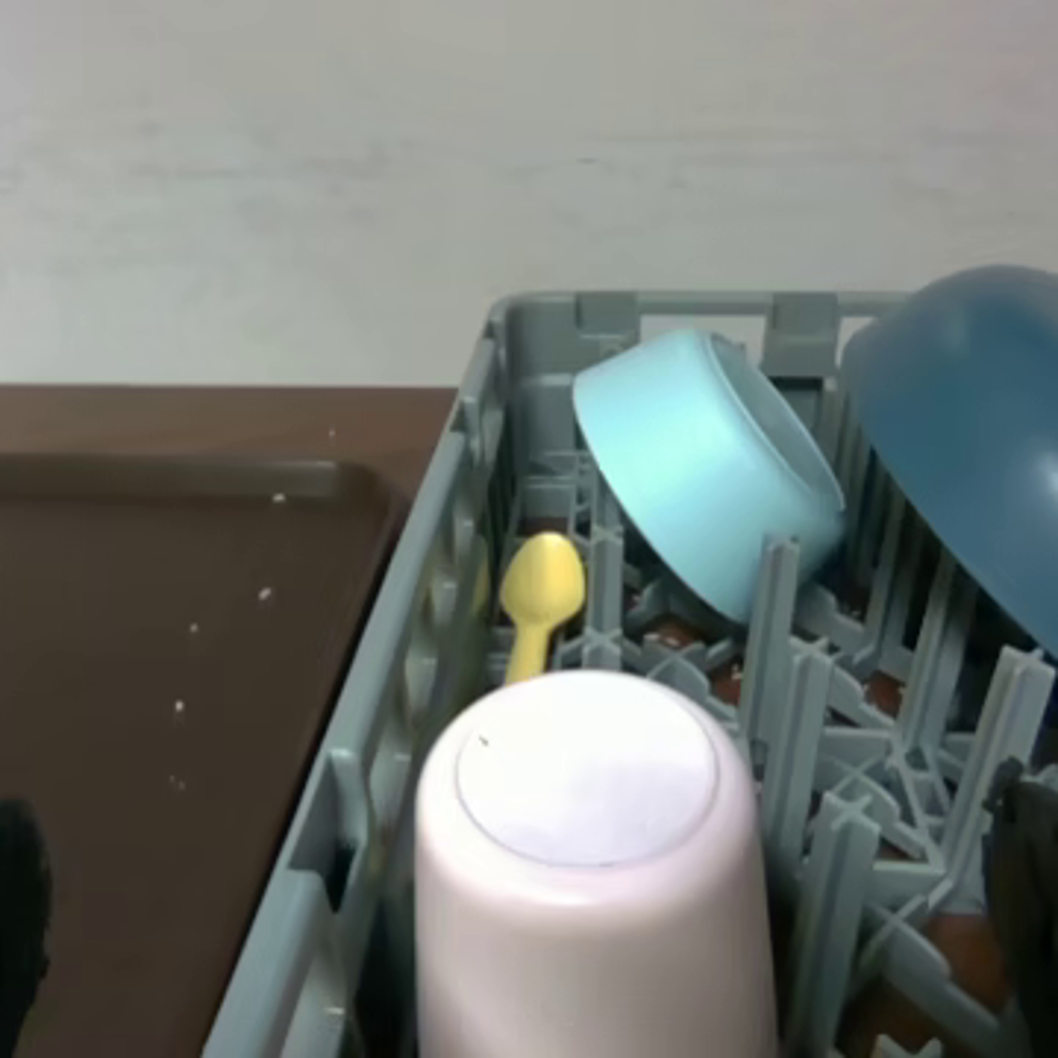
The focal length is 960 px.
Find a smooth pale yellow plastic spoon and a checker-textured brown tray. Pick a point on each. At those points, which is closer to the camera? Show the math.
Smooth pale yellow plastic spoon: pixel (542, 592), depth ≈ 37.1 cm
Checker-textured brown tray: pixel (45, 630), depth ≈ 40.9 cm
Compare the depths: 37.1 < 40.9
Closer: smooth pale yellow plastic spoon
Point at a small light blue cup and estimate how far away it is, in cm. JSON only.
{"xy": [697, 439], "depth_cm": 31.6}
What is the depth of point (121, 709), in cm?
36.3
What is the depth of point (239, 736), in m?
0.34
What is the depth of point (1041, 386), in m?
0.25
